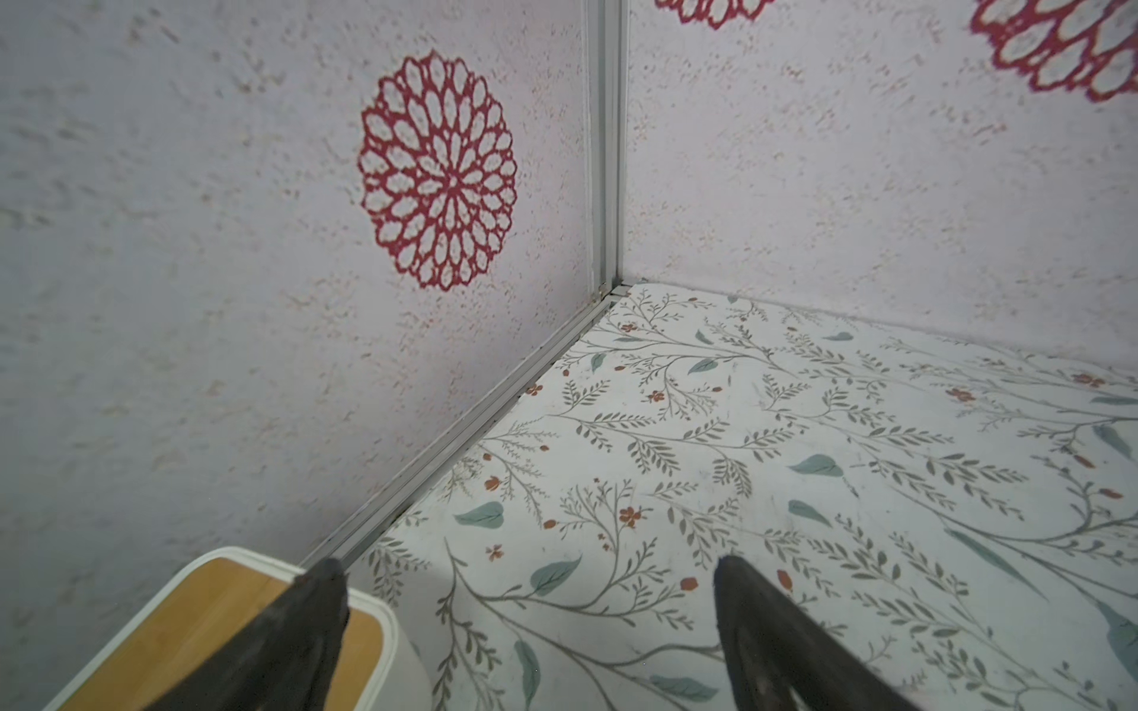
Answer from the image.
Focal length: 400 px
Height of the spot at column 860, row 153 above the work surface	5.2 in
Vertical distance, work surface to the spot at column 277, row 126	8.6 in
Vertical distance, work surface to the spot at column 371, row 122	8.3 in
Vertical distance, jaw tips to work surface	5.2 in
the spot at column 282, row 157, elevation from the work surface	8.0 in
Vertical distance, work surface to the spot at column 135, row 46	10.1 in
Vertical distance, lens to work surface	8.9 in
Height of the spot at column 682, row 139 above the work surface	5.7 in
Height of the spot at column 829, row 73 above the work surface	7.6 in
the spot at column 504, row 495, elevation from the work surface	0.0 in
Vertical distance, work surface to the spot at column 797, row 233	2.3 in
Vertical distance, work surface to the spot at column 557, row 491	0.0 in
